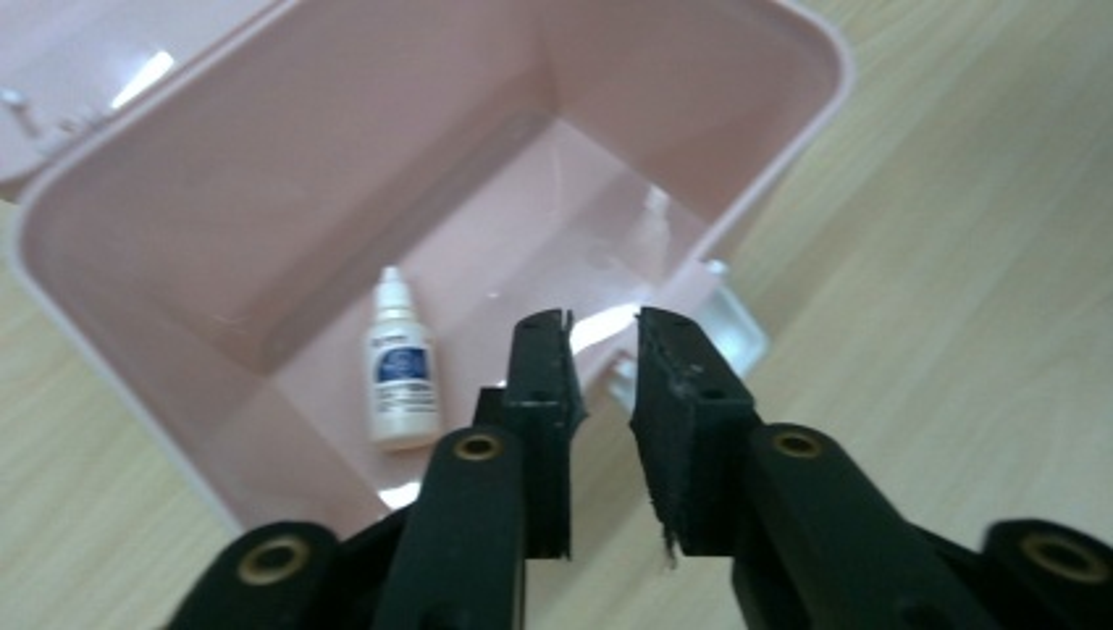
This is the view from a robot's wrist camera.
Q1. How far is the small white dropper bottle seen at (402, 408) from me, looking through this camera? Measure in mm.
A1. The small white dropper bottle seen at (402, 408) sits about 233 mm away.

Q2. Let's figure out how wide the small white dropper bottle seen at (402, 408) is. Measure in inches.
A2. Maybe 1.1 in.

